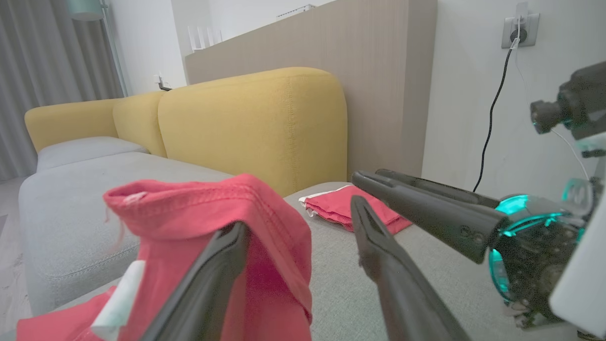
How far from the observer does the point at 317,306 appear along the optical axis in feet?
0.829

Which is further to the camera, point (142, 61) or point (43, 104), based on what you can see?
point (43, 104)

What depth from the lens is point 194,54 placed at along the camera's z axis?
61.90 inches

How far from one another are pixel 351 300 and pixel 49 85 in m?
3.620

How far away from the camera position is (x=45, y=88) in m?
2.417

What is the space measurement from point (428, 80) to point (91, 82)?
11.260 ft

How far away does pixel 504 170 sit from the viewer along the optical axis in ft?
2.742

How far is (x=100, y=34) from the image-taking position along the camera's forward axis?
106.20 inches

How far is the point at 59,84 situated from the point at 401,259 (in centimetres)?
369.3

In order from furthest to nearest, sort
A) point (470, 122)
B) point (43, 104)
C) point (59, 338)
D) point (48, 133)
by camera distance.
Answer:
1. point (43, 104)
2. point (48, 133)
3. point (470, 122)
4. point (59, 338)

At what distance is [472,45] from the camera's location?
0.811 m

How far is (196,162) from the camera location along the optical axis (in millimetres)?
1173

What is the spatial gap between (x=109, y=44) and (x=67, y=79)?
1.980 ft

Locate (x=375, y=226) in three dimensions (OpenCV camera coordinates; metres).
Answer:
(0.026, 0.020, 0.088)

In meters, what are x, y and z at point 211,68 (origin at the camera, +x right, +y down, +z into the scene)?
(-0.544, -0.609, 1.471)

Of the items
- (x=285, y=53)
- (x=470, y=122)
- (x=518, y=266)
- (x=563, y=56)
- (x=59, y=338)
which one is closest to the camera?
(x=518, y=266)

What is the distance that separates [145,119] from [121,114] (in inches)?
24.55

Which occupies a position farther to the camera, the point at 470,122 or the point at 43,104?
the point at 43,104

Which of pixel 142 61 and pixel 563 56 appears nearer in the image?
pixel 563 56

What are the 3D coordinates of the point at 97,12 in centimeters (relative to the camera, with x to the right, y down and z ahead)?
(-195.2, -151.0, 226.5)

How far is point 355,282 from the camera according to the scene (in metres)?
0.286

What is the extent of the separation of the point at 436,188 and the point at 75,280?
0.586 m

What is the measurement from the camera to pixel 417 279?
2.64 inches
